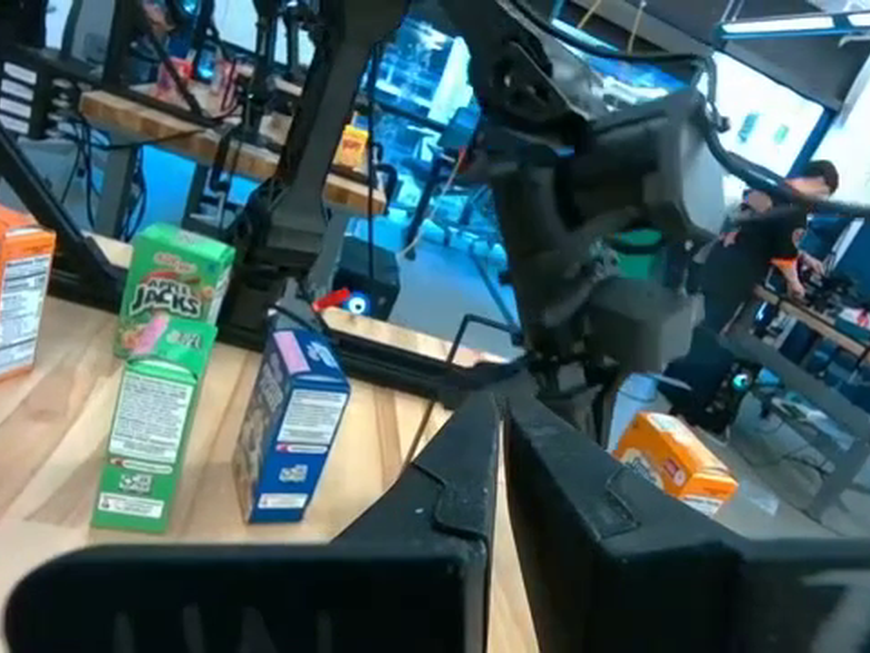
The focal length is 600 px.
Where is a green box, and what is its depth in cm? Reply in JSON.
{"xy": [165, 365], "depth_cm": 33.5}
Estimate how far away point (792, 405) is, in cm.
342.4
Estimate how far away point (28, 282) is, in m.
0.432
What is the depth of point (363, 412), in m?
0.610
